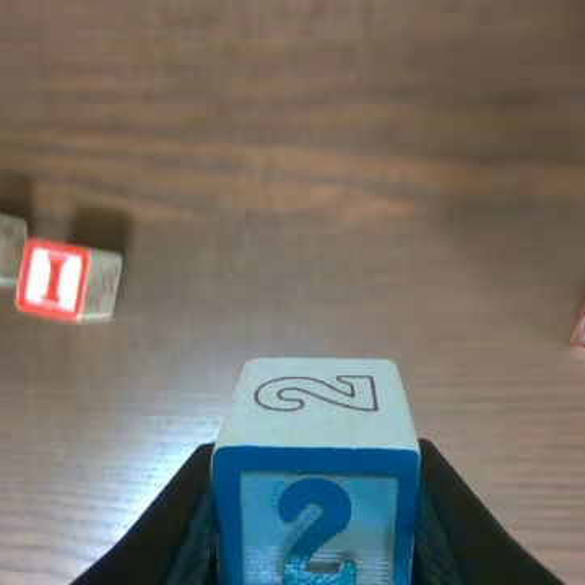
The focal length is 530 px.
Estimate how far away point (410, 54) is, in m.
0.235
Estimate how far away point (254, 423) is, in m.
0.079
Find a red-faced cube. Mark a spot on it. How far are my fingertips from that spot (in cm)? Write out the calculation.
Where the fingertips would meet: pixel (304, 483), depth ≈ 9.5 cm
Red-faced cube: pixel (70, 273), depth ≈ 21.8 cm
Ahead = object depth − fingertip depth = 21.8 − 9.5 = 12.3 cm
Right of the fingertips ≈ -9.7 cm
Down from the fingertips ≈ -4.1 cm
Total distance = √(ahead² + right² + down²) = √(12.3² + (-9.7)² + (-4.1)²) = 16.2 cm
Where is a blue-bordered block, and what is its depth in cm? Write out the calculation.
Pixel: (316, 452)
Opposite edges: (212, 472), (418, 472)
Size in the image = 418 − 212 = 206 px
Actual size ≈ 2.9 cm
Depth = focal length × actual size / size in the image = 530 × 2.9 / 206 = 7.5 cm
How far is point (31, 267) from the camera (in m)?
0.219
